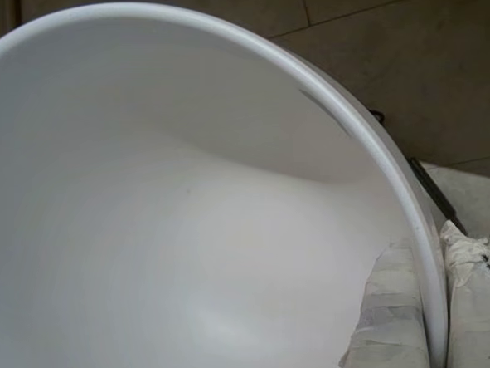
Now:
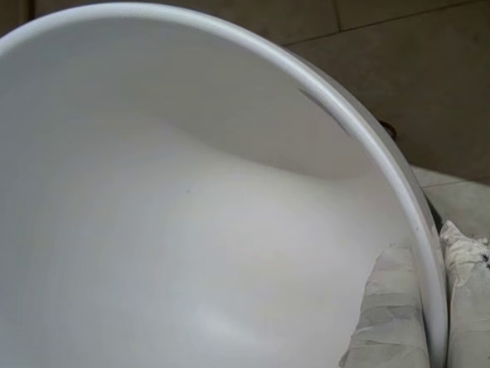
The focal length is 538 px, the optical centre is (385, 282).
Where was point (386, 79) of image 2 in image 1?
[356, 70]
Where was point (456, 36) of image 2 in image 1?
[422, 24]
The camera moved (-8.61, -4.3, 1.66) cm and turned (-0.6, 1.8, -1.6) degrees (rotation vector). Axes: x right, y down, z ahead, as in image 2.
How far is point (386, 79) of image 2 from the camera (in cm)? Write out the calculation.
Same point in image 1: (356, 70)
Lens distortion: small
Corrected for the turn = (356, 70) rotated by (0.6, -1.8, 1.6) degrees = (345, 62)
Shift in x = 345 - 386 = -41 px
Pixels from centre = 345 - 385 = -40 px
Depth = (focal length * move right - pixels from centre * move ahead) / shift = (538 * (-8.61) - (-40) * 1.66) / (-41) = (-4632.18 - (-66.4)) / (-41) = -4565.78 / (-41) = 111.4 cm
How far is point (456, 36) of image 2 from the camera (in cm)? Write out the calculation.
Same point in image 1: (422, 24)
Lens distortion: small
Corrected for the turn = (422, 24) rotated by (0.6, -1.8, 1.6) degrees = (412, 18)
Shift in x = 412 - 456 = -44 px
Pixels from centre = 412 - 385 = 27 px
Depth = (focal length * move right - pixels from centre * move ahead) / shift = (538 * (-8.61) - 27 * 1.66) / (-44) = (-4632.18 - 44.82) / (-44) = -4677 / (-44) = 106.3 cm
